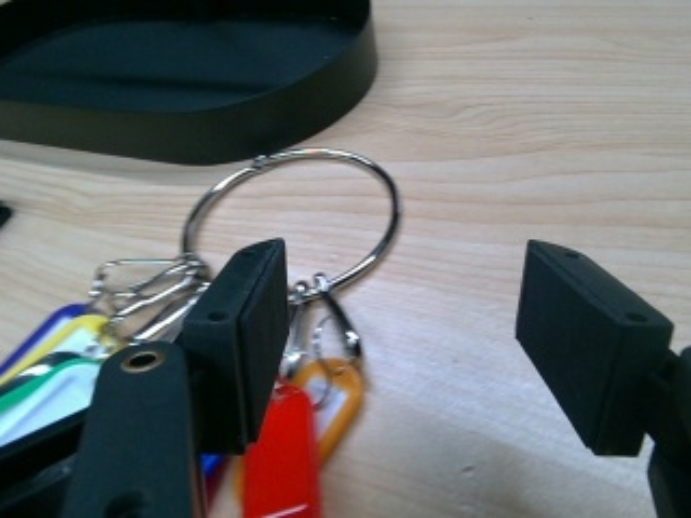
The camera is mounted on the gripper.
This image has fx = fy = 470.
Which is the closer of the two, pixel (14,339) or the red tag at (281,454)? Pretty sure it's the red tag at (281,454).
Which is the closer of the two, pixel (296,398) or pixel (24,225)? Pretty sure it's pixel (296,398).
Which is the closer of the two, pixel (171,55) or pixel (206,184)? Pretty sure it's pixel (206,184).
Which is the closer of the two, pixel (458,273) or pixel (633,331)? Pretty sure it's pixel (633,331).
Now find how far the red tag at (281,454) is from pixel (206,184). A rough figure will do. Roughly 14 centimeters in a straight line.
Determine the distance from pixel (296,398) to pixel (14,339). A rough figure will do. I'd say 12 centimeters.
